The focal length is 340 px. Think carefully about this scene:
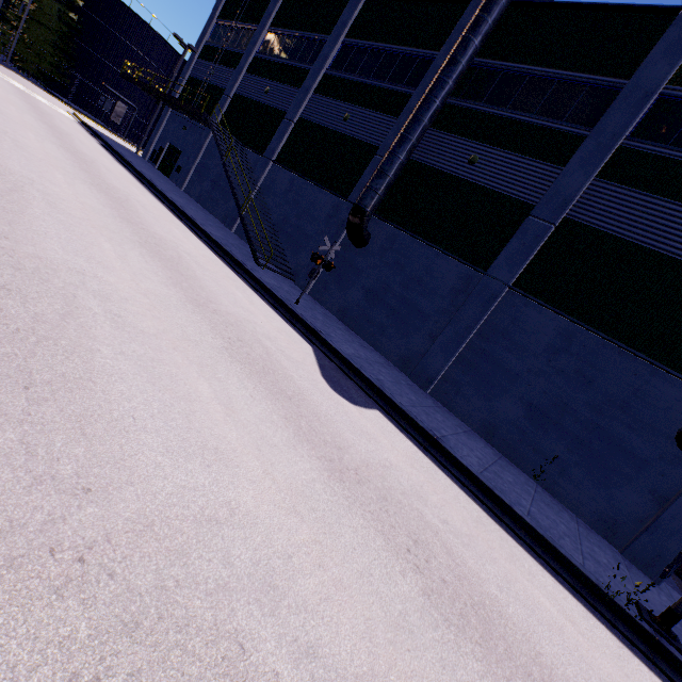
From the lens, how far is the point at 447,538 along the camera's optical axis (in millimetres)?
5309

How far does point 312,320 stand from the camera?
1248 centimetres

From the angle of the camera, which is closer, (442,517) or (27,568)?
(27,568)

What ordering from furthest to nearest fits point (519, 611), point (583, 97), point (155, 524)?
point (583, 97), point (519, 611), point (155, 524)

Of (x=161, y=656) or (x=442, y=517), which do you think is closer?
(x=161, y=656)

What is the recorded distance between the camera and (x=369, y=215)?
15.1 m

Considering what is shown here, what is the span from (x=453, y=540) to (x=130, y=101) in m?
55.6

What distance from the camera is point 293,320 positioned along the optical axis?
38.0ft

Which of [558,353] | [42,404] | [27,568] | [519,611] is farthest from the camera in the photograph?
[558,353]

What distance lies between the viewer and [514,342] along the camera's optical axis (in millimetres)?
12070

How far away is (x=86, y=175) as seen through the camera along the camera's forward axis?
12.4 metres

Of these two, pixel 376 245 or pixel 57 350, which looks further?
pixel 376 245

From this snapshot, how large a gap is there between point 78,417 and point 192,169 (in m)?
27.5

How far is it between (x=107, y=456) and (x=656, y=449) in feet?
42.7

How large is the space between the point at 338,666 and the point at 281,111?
25336 millimetres

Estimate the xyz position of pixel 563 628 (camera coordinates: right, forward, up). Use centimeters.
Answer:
(330, 506, -426)

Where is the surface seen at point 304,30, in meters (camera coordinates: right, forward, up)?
(-2.31, 21.41, 19.50)

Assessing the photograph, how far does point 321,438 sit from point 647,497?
10138 millimetres

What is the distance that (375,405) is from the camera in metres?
9.03

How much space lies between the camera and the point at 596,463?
10312mm

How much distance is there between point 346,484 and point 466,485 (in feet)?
13.2

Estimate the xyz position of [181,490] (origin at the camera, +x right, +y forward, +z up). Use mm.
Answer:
(-1504, 3219, -1413)

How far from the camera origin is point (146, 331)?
17.6ft
